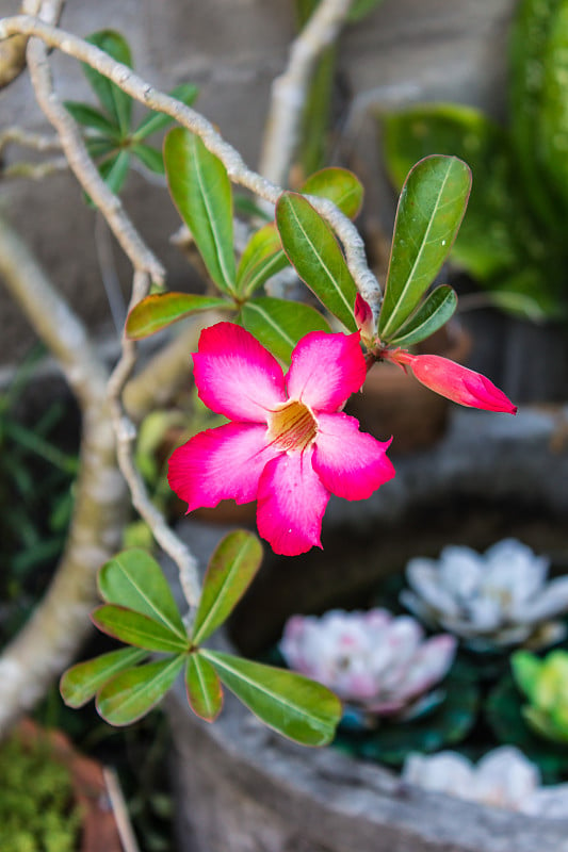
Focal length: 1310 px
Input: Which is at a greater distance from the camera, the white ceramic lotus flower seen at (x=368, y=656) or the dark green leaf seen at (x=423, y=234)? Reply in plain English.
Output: Of the white ceramic lotus flower seen at (x=368, y=656) and the dark green leaf seen at (x=423, y=234), the more distant from the viewpoint is the white ceramic lotus flower.
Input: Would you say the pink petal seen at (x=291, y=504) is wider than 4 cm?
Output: No.
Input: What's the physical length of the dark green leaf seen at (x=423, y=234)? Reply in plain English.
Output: The physical length of the dark green leaf seen at (x=423, y=234) comes to roughly 5.5 cm.
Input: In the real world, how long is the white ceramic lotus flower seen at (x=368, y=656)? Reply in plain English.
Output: The longest measurement of the white ceramic lotus flower seen at (x=368, y=656) is around 10.1 cm.
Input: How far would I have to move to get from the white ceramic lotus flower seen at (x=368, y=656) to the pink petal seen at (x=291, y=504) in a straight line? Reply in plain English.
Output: A string stretched from the white ceramic lotus flower seen at (x=368, y=656) to the pink petal seen at (x=291, y=504) would measure 44.5 cm.
